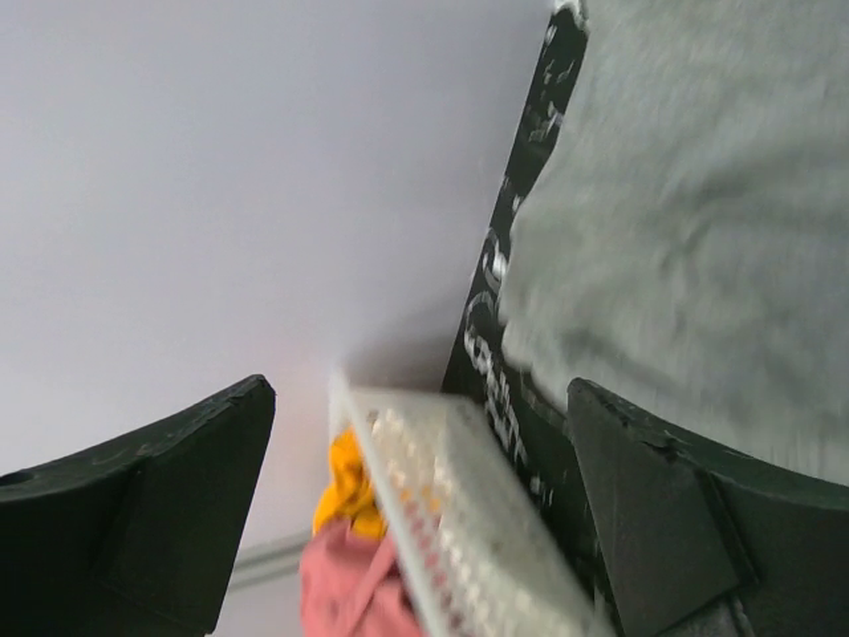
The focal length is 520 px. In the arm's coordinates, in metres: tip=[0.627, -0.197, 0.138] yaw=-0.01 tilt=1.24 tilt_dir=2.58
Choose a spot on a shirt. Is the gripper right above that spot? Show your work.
Shirt: pixel (690, 198)
Going straight down, the gripper lands at: (718, 337)
Error right in the picture ≈ -0.016 m
Error up in the picture ≈ 0.049 m
Picture right, in the arm's axes = (cos(yaw), sin(yaw)) = (cos(-0.01), sin(-0.01)) = (1.000, -0.010)
Picture up, in the arm's axes = (-sin(yaw), cos(yaw)) = (0.010, 1.000)
Move = error right × picture right + error up × picture up = -0.016 × (1.000, -0.010) + 0.049 × (0.010, 1.000) = (-0.016, 0.049) m
Goal = tip + move = (0.627, -0.197) + (-0.016, 0.049) = (0.611, -0.148) m
Length of the move = √((-0.016)² + 0.049²) = 0.052 m
Lined up (within 0.02 m)? 0.052 ≥ 0.02, so no
